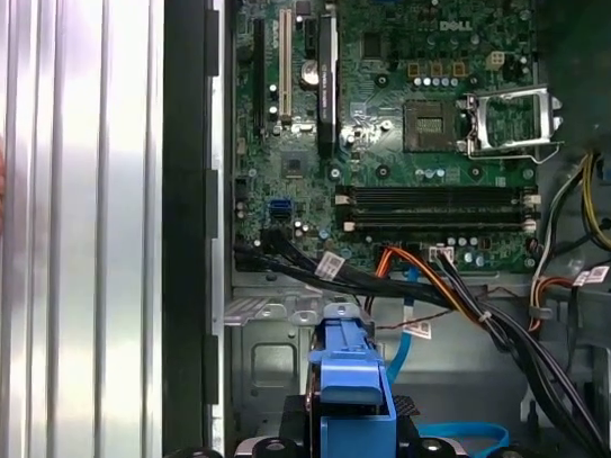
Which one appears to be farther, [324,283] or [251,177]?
[251,177]

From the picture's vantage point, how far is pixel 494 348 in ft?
1.213

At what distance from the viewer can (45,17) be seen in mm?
397

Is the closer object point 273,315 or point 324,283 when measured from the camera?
point 273,315

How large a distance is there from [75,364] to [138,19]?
0.300 m

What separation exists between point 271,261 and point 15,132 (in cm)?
26.3

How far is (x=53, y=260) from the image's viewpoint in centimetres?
38.1

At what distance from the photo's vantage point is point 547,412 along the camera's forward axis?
250 millimetres

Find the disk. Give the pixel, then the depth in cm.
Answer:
(350, 421), 12.4 cm

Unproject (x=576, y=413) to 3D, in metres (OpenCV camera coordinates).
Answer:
(0.160, 0.109, 0.253)

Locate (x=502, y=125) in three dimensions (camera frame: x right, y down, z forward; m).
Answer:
(0.161, -0.085, 0.362)

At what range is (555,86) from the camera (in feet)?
1.139

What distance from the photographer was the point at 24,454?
0.370 metres

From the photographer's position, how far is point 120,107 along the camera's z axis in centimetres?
39.0

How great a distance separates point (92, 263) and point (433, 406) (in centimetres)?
31.3

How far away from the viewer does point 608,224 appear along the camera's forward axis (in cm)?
36.3

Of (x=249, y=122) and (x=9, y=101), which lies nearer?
(x=249, y=122)

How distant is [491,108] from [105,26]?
33.6 centimetres
